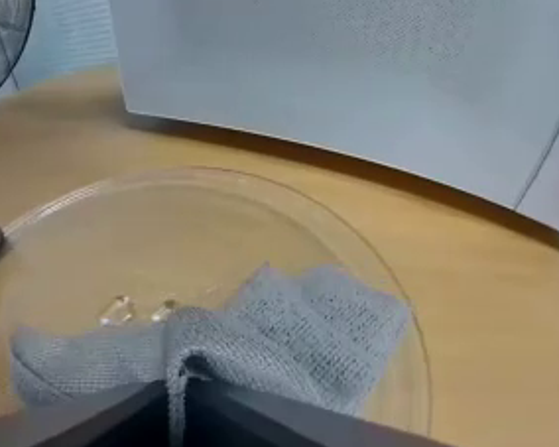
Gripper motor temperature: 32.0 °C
How far is the cloth located at x=304, y=321 from me, looking through this camera? No need to be exact.
5 inches

What margin of depth does the spot at pixel x=445, y=119 have over the spot at pixel x=374, y=369? No need to be exact.
3 inches

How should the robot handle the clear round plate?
Hold it gently but securely by the rim and keep it level, since it may be breakable.

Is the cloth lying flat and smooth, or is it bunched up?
It is partly bunched up and folded over near the gripper.

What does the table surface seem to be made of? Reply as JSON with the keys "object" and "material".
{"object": "table surface", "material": "wood or wood-look laminate"}

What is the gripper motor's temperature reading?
32.0 °C

Say the depth of the spot at pixel x=372, y=77. No need to be exact.
8 inches

